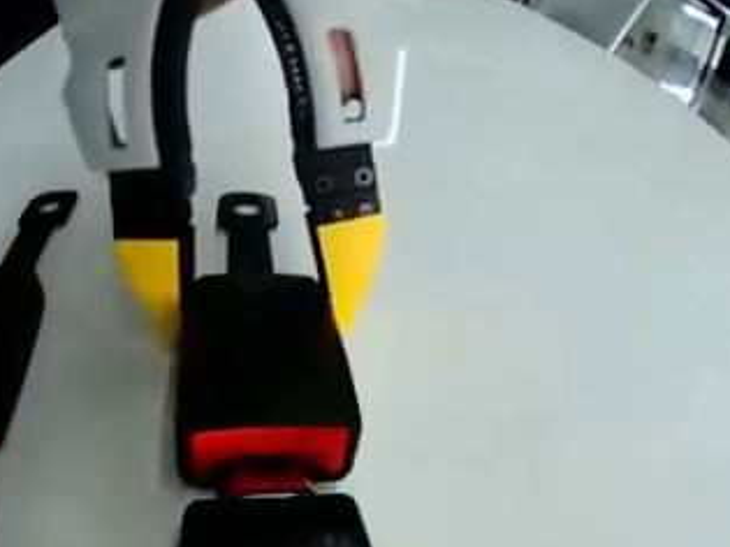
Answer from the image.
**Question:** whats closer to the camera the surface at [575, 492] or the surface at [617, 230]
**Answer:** The surface at [575, 492]

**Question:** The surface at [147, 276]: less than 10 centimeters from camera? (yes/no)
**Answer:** No

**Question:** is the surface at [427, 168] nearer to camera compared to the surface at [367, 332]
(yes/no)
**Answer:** No

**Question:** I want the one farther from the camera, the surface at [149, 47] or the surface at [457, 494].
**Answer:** The surface at [457, 494]

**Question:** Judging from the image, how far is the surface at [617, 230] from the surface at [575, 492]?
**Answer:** 21.0 centimeters

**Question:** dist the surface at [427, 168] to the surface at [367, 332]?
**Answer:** 15.1 centimeters

